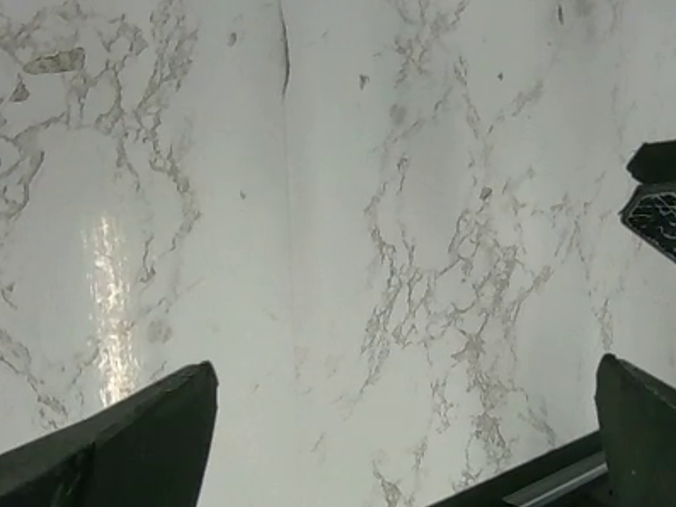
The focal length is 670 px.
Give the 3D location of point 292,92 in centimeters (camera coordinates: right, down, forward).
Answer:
(-2.4, -8.9, 38.0)

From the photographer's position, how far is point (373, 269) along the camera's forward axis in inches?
16.82

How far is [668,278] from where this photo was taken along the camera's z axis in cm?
63.4

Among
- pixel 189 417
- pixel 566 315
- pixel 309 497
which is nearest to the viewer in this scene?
pixel 189 417

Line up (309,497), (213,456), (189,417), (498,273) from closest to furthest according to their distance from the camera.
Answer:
(189,417) < (213,456) < (309,497) < (498,273)

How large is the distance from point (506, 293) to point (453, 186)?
0.10 metres

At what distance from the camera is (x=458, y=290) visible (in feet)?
1.55

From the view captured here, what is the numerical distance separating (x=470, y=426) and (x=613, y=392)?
38.3 centimetres

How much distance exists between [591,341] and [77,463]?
0.55 metres

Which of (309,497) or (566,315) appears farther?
(566,315)

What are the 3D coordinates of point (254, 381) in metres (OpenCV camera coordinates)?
(-0.047, 0.074, 0.388)

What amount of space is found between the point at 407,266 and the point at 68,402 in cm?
21.7

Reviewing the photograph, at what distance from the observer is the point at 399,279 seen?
1.441 ft

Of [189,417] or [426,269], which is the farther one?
[426,269]

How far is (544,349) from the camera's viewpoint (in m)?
0.54

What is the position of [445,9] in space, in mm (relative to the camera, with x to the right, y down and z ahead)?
(70, -157, 434)

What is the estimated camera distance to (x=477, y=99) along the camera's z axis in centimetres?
45.9

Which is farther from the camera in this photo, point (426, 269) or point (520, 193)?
point (520, 193)

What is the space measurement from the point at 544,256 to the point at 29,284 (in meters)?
0.36

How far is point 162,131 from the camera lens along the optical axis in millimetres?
343

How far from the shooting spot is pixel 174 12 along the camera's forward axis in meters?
0.34

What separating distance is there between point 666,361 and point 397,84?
0.44m

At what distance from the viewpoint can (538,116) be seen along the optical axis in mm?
496
